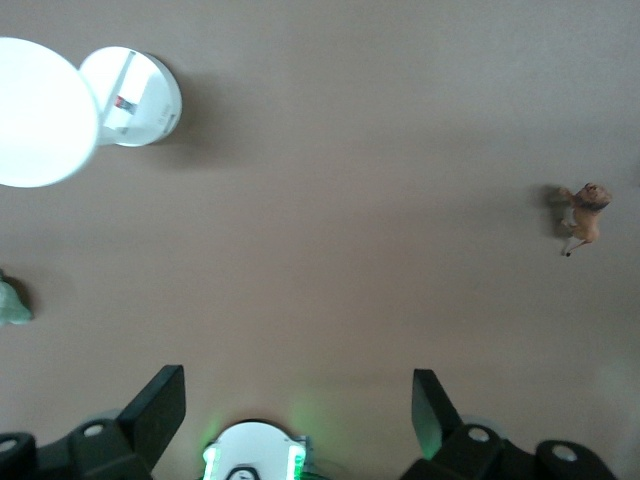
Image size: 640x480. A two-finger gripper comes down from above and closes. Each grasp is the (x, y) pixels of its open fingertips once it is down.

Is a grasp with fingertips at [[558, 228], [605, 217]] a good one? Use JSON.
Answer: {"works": true}

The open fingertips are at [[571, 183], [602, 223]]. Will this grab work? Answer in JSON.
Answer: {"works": true}

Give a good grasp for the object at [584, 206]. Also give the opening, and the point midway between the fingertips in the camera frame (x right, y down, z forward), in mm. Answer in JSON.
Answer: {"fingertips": [[563, 214], [608, 209]], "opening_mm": 63, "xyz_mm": [365, -45, 534]}

